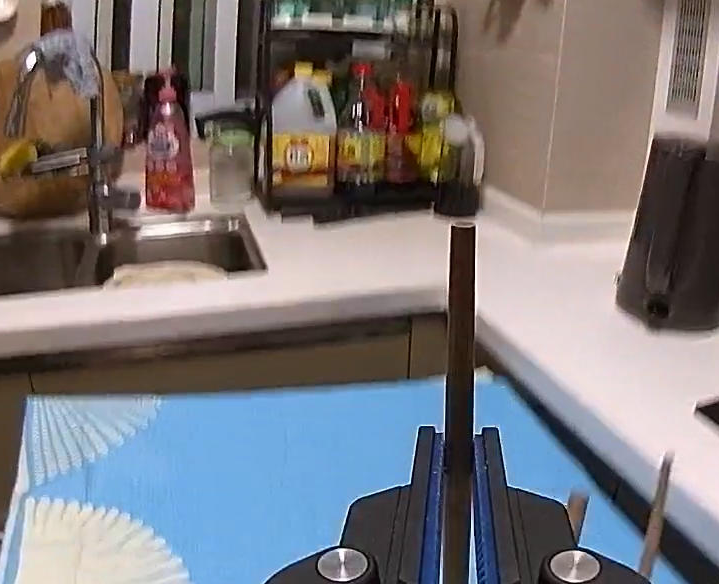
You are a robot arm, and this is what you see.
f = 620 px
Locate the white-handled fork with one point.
I can't spot any white-handled fork.

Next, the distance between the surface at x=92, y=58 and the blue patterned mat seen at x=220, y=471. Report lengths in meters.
Approximately 0.77m

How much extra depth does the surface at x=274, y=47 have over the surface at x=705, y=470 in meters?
Approximately 0.69m

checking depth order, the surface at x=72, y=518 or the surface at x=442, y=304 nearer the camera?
The surface at x=72, y=518

